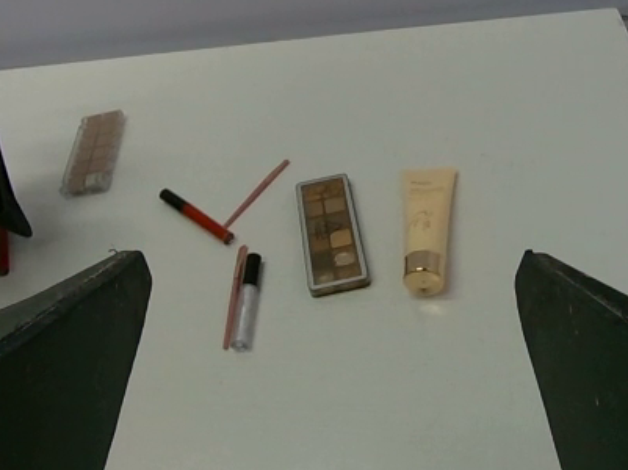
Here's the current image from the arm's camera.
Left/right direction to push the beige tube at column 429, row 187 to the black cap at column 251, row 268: left.
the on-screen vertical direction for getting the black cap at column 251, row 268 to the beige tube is up
